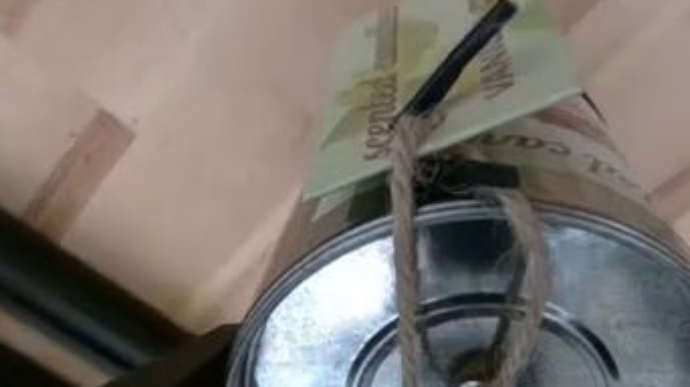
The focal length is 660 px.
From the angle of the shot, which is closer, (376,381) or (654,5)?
(376,381)

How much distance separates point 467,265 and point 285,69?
4.96 inches

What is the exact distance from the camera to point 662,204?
19.6cm

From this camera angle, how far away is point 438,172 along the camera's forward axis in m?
0.087

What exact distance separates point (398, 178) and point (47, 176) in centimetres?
17.2

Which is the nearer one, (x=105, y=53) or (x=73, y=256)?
(x=105, y=53)

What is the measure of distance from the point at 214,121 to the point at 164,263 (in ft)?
0.187

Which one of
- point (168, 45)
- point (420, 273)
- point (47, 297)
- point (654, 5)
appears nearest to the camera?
point (420, 273)

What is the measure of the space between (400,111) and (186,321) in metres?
0.166

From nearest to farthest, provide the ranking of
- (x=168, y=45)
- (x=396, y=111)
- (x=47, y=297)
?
1. (x=396, y=111)
2. (x=168, y=45)
3. (x=47, y=297)

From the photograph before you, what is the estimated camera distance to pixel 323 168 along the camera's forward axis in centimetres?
10.1

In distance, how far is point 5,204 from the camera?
23.0 centimetres

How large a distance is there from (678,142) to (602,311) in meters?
0.128

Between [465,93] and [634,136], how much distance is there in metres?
0.112

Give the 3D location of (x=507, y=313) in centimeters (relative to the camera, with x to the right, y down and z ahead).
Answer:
(2.1, 1.6, 8.2)

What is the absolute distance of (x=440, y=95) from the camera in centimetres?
10.1

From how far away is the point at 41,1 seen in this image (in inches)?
7.75

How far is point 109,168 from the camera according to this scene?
218mm

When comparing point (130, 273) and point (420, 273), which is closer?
point (420, 273)

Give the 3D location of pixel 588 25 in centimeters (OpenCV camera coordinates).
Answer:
(6.7, -4.6, 17.7)

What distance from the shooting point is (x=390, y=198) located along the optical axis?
0.083 metres

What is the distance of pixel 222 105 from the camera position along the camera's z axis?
0.202 metres

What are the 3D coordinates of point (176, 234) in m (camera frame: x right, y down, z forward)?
(-0.055, 0.014, 0.225)
